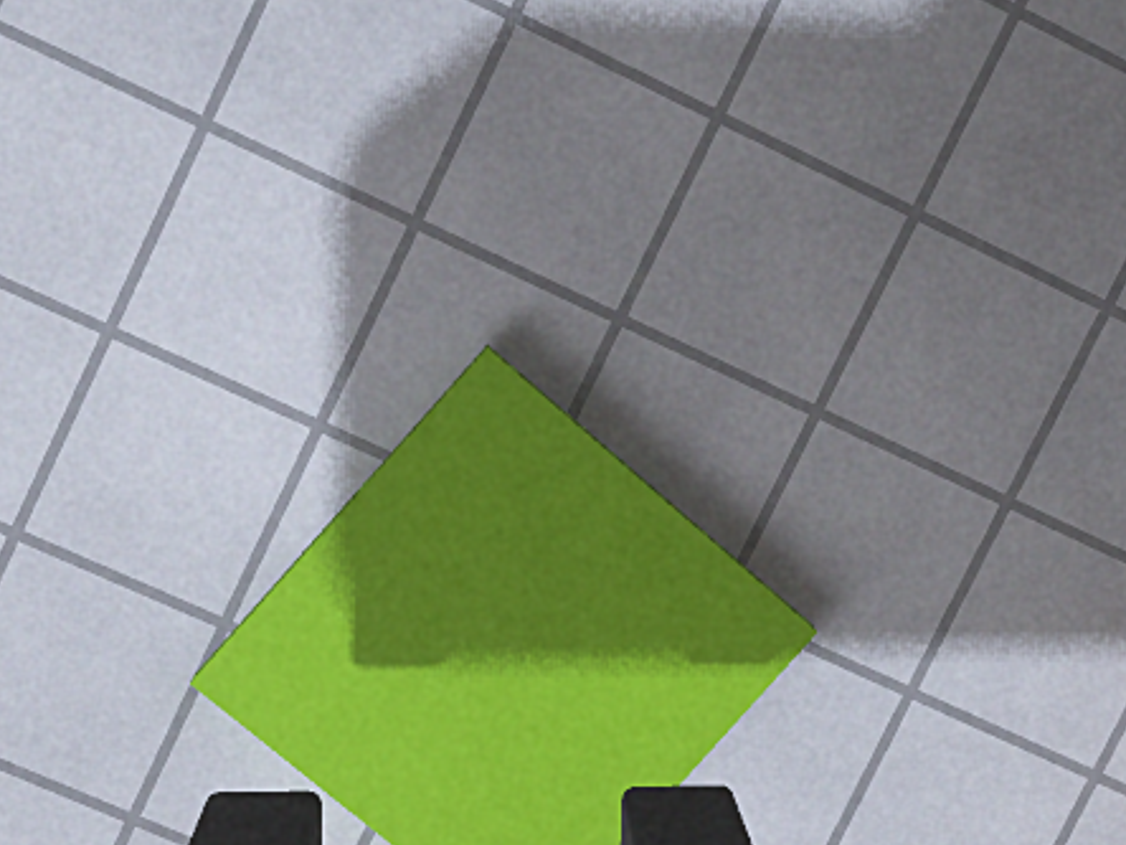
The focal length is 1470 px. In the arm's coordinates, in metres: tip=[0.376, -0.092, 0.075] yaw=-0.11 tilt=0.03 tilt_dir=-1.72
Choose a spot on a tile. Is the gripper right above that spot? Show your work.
Tile: at (503, 635)
Spot straight below the gripper: (474, 681)
Error right in the image ≈ 0.002 m
Error up in the image ≈ 0.005 m
Image right, in the arm's axes = (cos(yaw), sin(yaw)) = (cos(-0.11), sin(-0.11)) = (0.994, -0.110)
Image up, in the arm's axes = (-sin(yaw), cos(yaw)) = (0.110, 0.994)
Move = error right * image right + error up * image up = 0.002 * (0.994, -0.110) + 0.005 * (0.110, 0.994) = (0.003, 0.005) m
New position = tip + move = (0.376, -0.092) + (0.003, 0.005) = (0.379, -0.087) m
Length of the move = sqrt(0.003^2 + 0.005^2) = 0.006 m
Lined up (within 0.02 m)? 0.006 < 0.02, so yes
